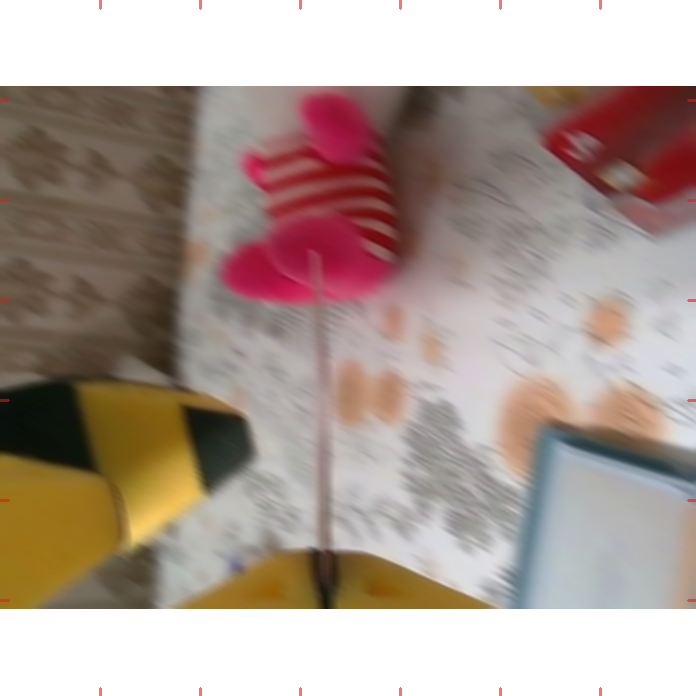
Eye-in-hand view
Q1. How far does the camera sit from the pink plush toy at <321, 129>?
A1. approx. 323 mm

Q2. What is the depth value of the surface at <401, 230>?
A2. approx. 378 mm

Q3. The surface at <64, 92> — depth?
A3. approx. 732 mm

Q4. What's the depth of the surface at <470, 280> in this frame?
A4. approx. 324 mm

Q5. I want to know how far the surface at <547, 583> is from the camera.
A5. approx. 256 mm

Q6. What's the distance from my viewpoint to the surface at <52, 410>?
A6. approx. 222 mm

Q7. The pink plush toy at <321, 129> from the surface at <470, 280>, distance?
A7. approx. 100 mm

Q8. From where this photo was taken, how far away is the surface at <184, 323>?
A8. approx. 708 mm

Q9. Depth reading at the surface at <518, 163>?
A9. approx. 303 mm

